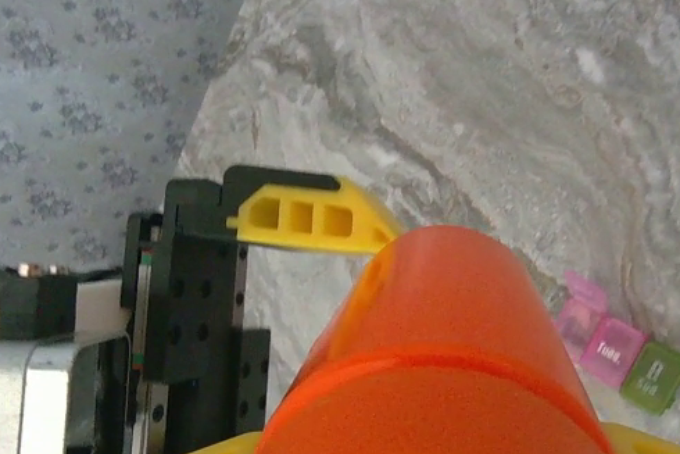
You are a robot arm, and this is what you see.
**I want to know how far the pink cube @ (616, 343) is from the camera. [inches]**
~13.7 in.

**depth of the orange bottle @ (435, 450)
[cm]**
~5.2 cm.

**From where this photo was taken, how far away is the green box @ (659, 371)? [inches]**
~13.0 in.

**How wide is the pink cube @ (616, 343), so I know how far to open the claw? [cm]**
~2.9 cm.

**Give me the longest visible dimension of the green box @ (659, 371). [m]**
~0.040 m.

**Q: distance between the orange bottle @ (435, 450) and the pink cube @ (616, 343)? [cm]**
~32.2 cm.

